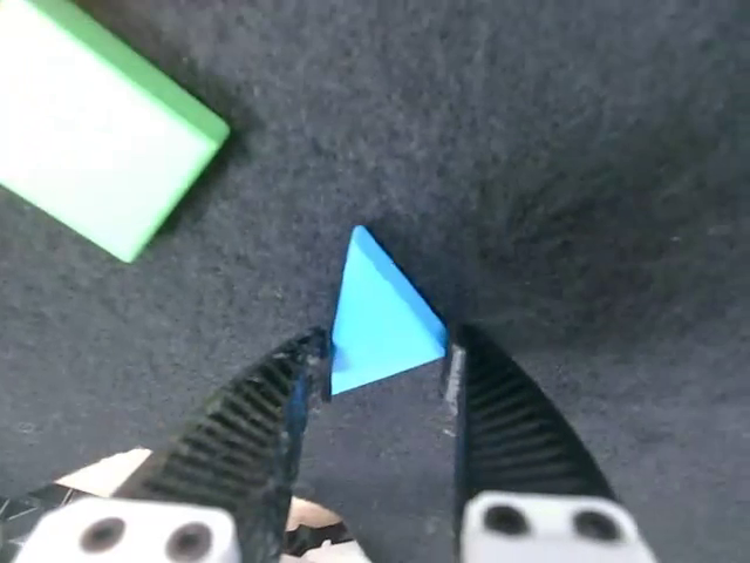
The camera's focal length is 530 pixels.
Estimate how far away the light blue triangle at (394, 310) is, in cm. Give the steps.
Real span ~ 2.3 cm
Edges: (337, 309), (434, 312)
Span in pixels = sqrt((434 - 337)**2 + (312 - 309)**2) = 97 px
Distance from the camera = focal length * real span / span in pixels = 530 * 2.3 / 97 = 12.6 cm
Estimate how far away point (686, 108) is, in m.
0.10
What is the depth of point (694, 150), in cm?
10.1
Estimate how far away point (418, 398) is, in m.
0.15
